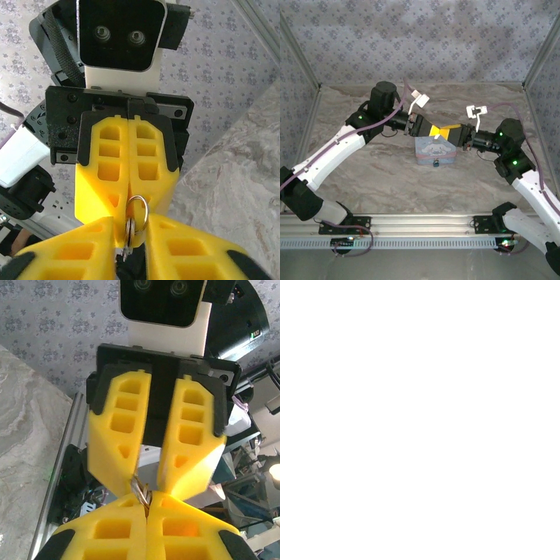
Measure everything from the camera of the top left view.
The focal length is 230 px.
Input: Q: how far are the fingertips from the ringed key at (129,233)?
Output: 3 millimeters
